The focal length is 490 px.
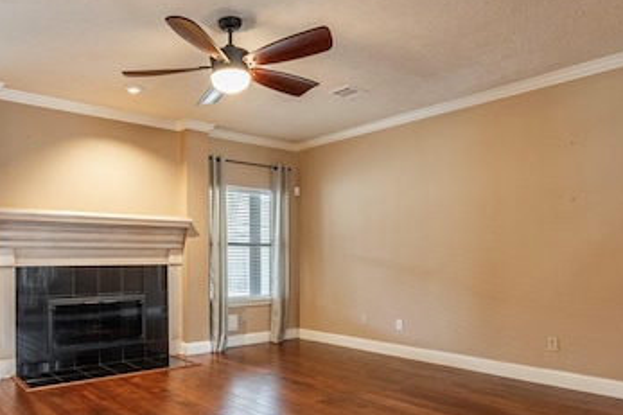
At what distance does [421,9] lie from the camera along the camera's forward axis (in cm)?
355

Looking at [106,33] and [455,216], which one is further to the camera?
[455,216]

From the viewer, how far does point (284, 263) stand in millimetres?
6641

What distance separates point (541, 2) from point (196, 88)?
273 centimetres

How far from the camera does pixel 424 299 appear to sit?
567 centimetres

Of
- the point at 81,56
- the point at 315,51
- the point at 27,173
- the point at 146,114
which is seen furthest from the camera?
the point at 146,114

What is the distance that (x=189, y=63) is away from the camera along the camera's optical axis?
4072mm

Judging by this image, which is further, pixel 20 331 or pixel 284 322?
pixel 284 322

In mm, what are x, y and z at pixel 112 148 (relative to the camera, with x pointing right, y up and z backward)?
(-2208, 654, -5165)

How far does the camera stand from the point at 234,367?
4.93 metres

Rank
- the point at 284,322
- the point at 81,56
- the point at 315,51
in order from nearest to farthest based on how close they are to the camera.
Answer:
1. the point at 315,51
2. the point at 81,56
3. the point at 284,322

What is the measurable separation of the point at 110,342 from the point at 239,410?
2089 millimetres

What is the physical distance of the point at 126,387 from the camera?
404cm

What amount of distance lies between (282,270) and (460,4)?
3976mm

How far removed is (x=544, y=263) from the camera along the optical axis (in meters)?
4.91

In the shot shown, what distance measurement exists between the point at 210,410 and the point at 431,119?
154 inches

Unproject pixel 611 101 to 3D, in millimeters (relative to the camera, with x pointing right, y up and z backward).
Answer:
(2358, 823, -4708)

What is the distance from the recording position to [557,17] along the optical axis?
12.6ft

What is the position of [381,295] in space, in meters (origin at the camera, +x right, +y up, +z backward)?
(0.77, -1.07, -6.05)

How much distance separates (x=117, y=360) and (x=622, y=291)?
464 cm

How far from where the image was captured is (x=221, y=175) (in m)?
6.04

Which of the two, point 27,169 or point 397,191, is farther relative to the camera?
point 397,191

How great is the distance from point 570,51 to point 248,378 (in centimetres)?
380
